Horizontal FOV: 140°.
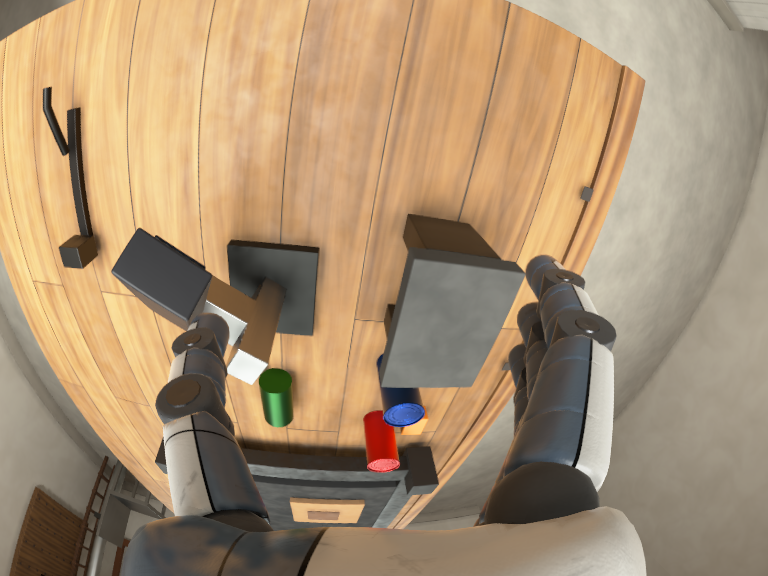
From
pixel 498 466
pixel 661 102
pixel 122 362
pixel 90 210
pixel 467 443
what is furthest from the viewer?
pixel 498 466

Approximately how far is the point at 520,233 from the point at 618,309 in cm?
190.2

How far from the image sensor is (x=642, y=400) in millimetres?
2469

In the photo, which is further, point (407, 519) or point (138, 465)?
point (407, 519)

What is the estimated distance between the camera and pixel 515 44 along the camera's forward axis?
31.7cm

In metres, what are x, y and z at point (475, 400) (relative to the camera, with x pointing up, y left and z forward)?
(-0.278, -0.226, 0.720)

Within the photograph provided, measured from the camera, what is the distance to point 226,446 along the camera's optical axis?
6.8 centimetres

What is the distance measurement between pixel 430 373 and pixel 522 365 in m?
0.298

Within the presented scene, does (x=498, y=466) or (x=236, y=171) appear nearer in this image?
(x=236, y=171)

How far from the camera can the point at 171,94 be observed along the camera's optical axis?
0.993 feet

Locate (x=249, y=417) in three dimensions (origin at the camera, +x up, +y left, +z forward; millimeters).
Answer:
(-315, 327, 672)

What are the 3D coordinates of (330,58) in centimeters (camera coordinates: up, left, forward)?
(28.8, 6.7, 31.7)

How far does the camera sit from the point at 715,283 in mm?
1751

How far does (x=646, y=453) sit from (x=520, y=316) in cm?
389.6

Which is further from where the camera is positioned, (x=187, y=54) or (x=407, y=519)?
(x=407, y=519)

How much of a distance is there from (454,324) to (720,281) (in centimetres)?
329.8

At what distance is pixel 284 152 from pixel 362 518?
1150mm

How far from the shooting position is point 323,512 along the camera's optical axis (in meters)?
0.783

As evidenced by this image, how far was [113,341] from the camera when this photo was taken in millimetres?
510

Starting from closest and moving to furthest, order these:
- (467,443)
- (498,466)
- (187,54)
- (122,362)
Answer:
1. (187,54)
2. (122,362)
3. (467,443)
4. (498,466)

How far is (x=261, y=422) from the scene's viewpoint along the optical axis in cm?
68.6

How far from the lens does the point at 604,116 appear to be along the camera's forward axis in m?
0.375

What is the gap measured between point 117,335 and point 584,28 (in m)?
1.930
